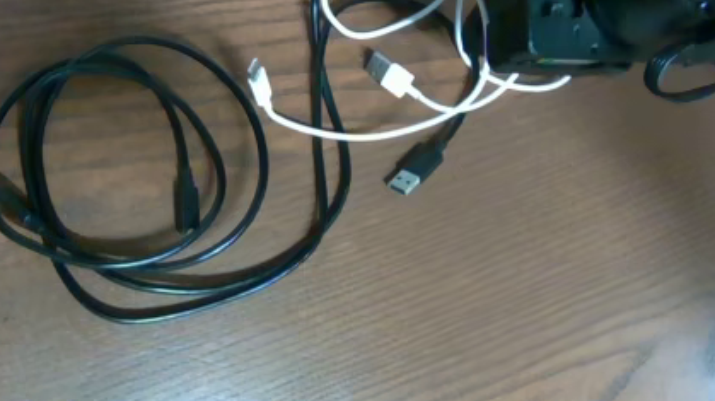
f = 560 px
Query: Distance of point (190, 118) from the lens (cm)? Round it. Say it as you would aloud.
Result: twenty-seven centimetres
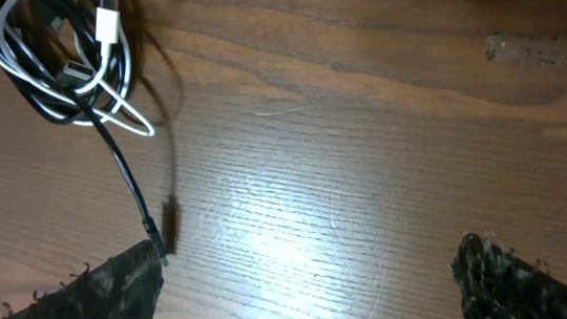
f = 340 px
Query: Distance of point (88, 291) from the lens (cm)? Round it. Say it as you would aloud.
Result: eight centimetres
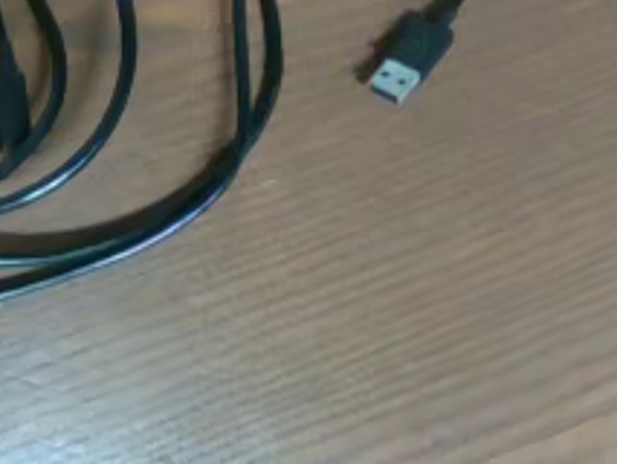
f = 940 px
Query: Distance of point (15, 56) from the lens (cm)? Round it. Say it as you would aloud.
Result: twenty-seven centimetres
